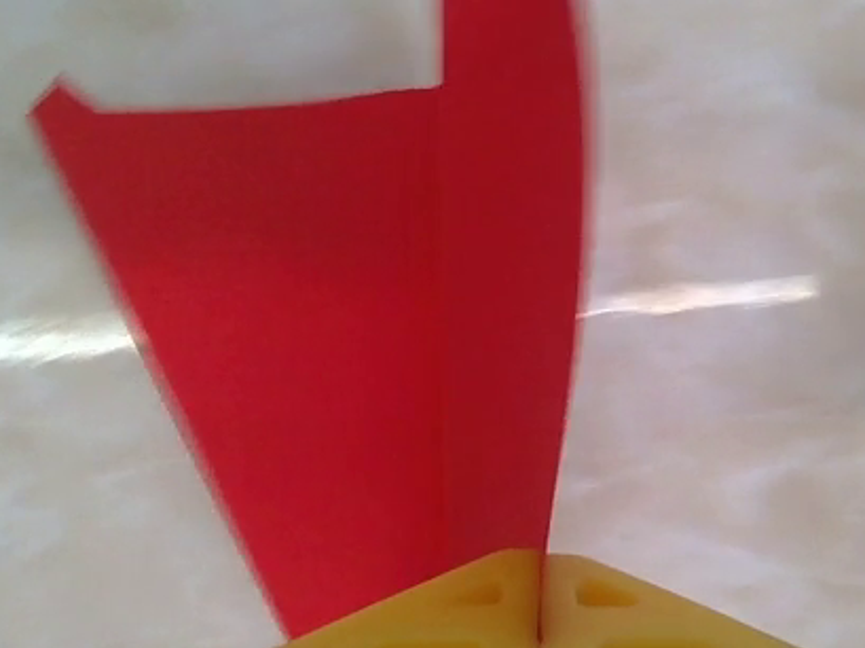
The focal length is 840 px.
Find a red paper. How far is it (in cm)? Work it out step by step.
Location: (345, 274)
Edges: (139, 331), (583, 120)
Apparent span = √((583 − 139)² + (331 − 120)²) = 492 px
Real span ≈ 10.5 cm
Distance from the camera = focal length × real span / apparent span = 840 × 10.5 / 492 = 17.9 cm
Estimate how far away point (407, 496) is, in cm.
18.3
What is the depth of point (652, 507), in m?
0.20
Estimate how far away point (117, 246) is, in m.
0.17
